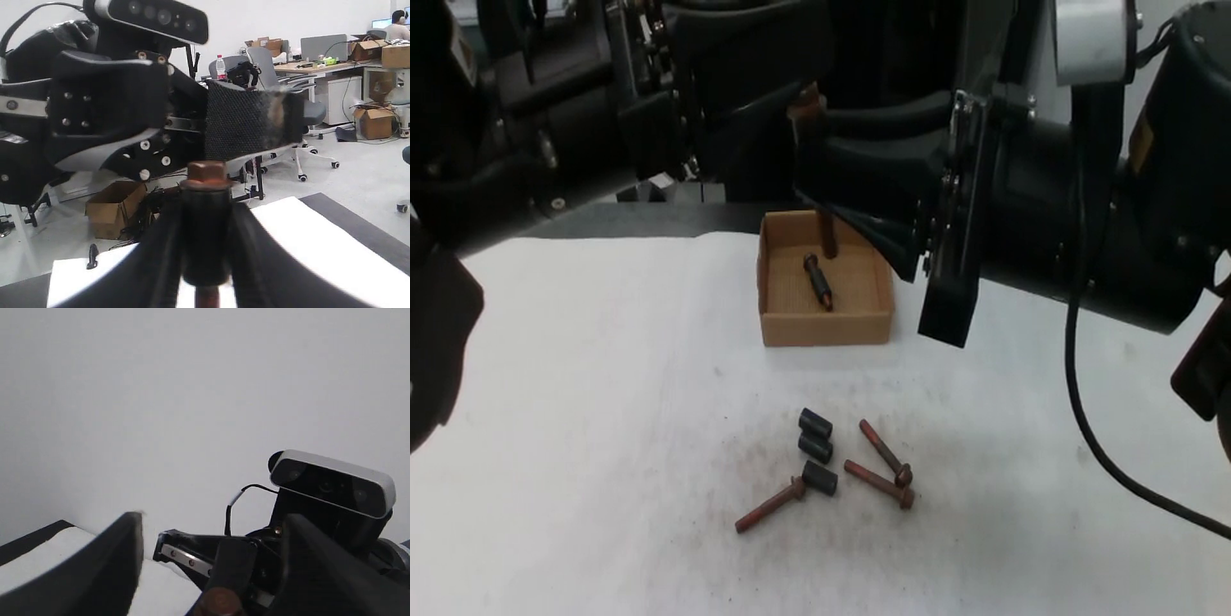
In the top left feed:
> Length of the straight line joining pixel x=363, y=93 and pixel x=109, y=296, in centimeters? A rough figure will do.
About 395 cm apart.
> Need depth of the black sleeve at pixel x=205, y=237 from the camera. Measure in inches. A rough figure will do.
Roughly 4 in from the viewpoint.
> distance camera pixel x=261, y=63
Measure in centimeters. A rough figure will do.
Looks like 253 cm.
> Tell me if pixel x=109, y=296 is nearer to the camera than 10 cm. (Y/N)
Y
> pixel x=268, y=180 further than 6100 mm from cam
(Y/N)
N
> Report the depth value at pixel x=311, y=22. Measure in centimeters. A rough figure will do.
Roughly 439 cm from the viewpoint.
